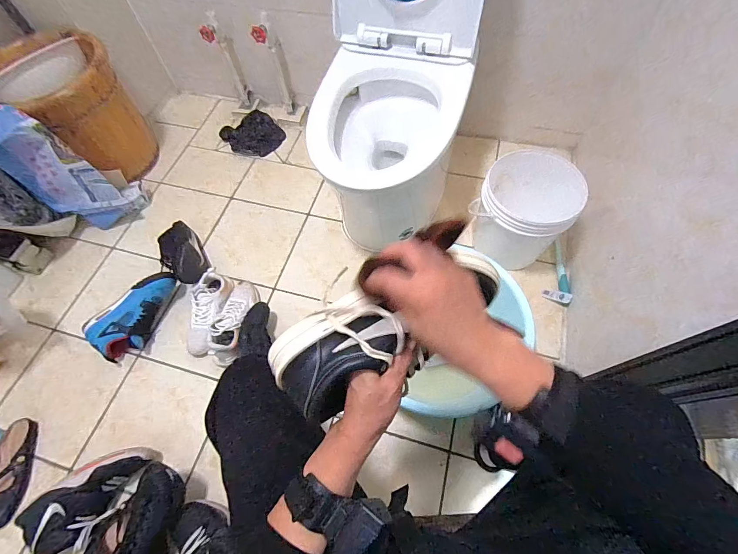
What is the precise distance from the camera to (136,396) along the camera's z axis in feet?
3.120

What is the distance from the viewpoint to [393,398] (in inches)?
13.07

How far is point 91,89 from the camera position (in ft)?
3.441

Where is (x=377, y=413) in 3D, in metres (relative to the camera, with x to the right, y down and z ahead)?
(0.008, 0.130, 0.327)

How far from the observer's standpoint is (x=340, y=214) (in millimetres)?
1197

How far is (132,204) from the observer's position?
118.1 centimetres

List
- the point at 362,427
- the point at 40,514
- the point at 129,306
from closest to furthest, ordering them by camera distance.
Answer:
the point at 362,427 → the point at 40,514 → the point at 129,306

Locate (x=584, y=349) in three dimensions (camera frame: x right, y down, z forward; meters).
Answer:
(0.525, 0.178, 0.844)

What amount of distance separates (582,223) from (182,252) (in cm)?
119.7

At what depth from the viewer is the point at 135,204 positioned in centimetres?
119.2

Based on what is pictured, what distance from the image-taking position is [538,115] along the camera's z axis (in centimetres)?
122.4

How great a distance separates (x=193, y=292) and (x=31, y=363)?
1.681ft

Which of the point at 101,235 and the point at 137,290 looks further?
the point at 101,235

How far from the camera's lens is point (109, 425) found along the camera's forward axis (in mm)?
917

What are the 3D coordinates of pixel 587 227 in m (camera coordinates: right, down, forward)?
(0.640, -0.146, 1.014)

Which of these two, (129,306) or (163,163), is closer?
(129,306)

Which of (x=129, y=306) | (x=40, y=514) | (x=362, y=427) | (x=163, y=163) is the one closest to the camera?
(x=362, y=427)

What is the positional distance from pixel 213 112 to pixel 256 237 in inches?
27.18

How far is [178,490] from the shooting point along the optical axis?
0.750 meters

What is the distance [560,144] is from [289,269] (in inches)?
42.60

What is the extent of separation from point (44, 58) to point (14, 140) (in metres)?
0.248

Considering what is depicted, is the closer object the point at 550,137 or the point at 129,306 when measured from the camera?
the point at 129,306

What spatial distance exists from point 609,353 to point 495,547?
0.530 metres
